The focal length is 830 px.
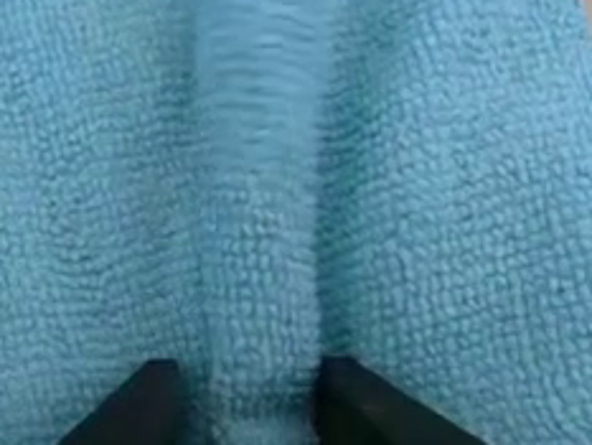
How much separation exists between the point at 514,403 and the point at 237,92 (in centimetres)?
5.4

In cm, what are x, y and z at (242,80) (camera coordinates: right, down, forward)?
(-0.8, -2.0, 11.6)

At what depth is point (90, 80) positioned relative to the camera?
118 millimetres

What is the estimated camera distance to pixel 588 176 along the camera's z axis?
4.58 inches

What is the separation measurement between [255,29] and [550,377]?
6.1 cm

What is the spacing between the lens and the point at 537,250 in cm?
11.2

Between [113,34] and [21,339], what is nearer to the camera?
[21,339]

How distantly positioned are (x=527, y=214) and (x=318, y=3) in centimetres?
4.3

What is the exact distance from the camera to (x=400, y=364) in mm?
106

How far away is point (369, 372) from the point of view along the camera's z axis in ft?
0.339

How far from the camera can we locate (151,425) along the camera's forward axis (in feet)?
0.277

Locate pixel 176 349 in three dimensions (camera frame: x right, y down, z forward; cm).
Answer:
(-1.6, 1.6, 10.5)

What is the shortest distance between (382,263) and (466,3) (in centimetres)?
4.3

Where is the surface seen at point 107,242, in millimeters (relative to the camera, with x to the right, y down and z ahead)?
(-25, 3, 109)

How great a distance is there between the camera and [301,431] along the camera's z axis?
0.102 meters

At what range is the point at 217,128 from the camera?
113 mm

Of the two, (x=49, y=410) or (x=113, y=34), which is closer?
(x=49, y=410)

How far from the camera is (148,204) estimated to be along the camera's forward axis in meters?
0.112

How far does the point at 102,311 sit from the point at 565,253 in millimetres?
60

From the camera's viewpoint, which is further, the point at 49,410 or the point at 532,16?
the point at 532,16
